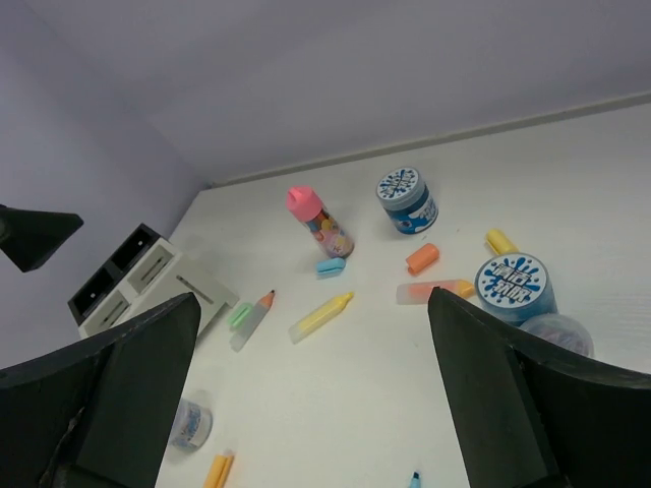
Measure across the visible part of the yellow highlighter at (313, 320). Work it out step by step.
Actual span: about 10.4 cm
Edges: (290, 337), (353, 293)
Span in the image = sqrt((353 - 290)^2 + (337 - 293)^2) = 77 px
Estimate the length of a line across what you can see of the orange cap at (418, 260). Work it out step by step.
Actual span: about 4.3 cm
Edges: (408, 269), (436, 248)
Span in the image = sqrt((436 - 408)^2 + (269 - 248)^2) = 35 px
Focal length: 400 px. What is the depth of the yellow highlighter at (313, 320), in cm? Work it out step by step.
Distance = focal length * actual span / span in the image = 400 * 10.4 / 77 = 54.0 cm
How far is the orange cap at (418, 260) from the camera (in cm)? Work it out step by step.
Distance = focal length * actual span / span in the image = 400 * 4.3 / 35 = 49.1 cm
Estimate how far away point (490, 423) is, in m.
0.094
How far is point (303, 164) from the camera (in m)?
0.873
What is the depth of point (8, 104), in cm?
72.2
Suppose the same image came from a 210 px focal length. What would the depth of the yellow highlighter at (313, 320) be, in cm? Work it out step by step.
Distance = focal length * actual span / span in the image = 210 * 10.4 / 77 = 28.4 cm
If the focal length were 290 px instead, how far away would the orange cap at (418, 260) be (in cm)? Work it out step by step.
Distance = focal length * actual span / span in the image = 290 * 4.3 / 35 = 35.6 cm
